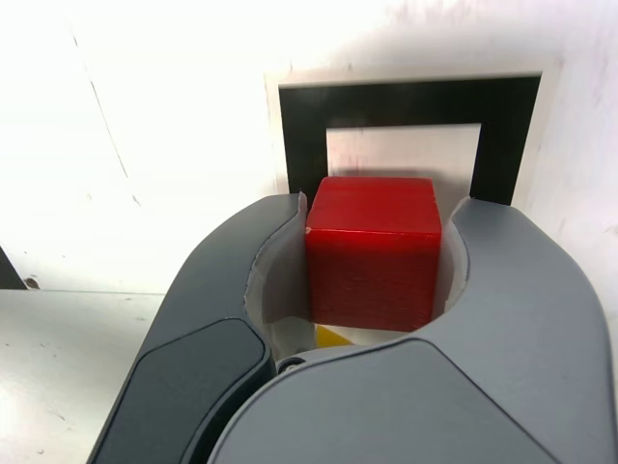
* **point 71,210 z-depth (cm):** 19.3
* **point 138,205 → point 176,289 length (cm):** 11.7
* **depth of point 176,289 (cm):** 8.6
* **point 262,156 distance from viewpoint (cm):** 16.5
